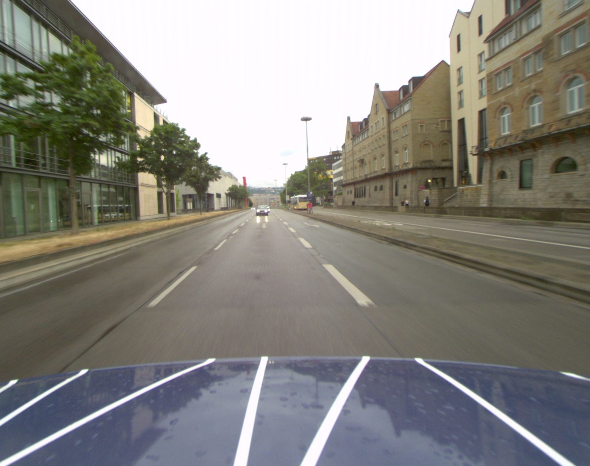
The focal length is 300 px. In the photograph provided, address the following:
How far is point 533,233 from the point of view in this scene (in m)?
15.7

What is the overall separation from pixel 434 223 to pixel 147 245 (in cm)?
1951

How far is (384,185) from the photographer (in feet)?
171

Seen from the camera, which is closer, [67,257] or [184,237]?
[67,257]

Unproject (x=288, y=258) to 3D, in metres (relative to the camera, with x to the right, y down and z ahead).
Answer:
(-0.28, 0.76, 9.35)

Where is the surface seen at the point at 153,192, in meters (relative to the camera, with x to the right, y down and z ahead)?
(-18.61, -5.32, 37.09)

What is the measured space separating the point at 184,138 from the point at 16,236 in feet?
51.1

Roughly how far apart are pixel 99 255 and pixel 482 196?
109 ft

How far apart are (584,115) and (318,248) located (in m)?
21.1

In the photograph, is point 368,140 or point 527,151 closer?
point 527,151

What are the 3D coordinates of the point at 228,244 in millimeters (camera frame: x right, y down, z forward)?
(-2944, 450, 12733)

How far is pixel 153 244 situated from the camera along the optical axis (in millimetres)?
12904

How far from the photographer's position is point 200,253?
34.1ft

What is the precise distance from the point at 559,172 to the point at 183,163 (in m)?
31.4

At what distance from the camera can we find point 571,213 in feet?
59.5

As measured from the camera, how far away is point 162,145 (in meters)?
27.0

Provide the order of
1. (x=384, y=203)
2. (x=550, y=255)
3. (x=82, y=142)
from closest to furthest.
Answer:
(x=550, y=255) → (x=82, y=142) → (x=384, y=203)

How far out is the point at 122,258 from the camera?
9.40 metres

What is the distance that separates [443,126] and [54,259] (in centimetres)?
4764

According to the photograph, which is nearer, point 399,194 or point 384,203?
point 399,194

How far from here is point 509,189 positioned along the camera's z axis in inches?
1072

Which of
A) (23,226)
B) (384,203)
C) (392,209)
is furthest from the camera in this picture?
(384,203)

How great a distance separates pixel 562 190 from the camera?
72.4 feet
